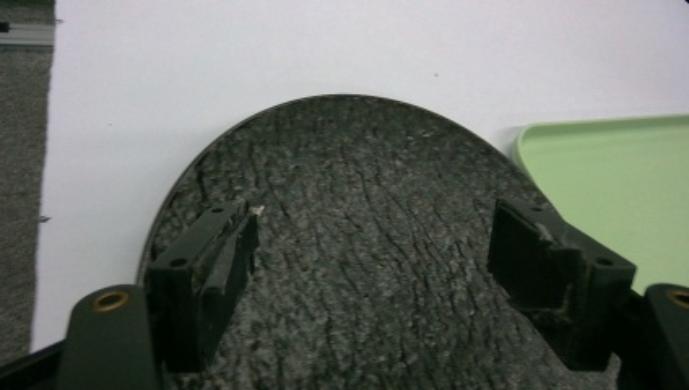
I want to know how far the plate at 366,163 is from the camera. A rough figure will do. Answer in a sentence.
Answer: Relative to the camera, the plate at 366,163 sits at a depth of 8 in.
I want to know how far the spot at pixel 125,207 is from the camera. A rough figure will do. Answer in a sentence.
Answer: Relative to the camera, the spot at pixel 125,207 sits at a depth of 6 in.
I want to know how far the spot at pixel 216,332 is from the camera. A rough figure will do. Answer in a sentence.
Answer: Relative to the camera, the spot at pixel 216,332 sits at a depth of 3 in.
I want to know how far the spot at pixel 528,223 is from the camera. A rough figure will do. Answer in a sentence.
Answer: Relative to the camera, the spot at pixel 528,223 sits at a depth of 3 in.
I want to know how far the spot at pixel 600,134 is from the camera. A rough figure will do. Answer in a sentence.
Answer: Relative to the camera, the spot at pixel 600,134 sits at a depth of 11 in.
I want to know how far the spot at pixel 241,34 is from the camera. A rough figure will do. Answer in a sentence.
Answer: Relative to the camera, the spot at pixel 241,34 sits at a depth of 9 in.
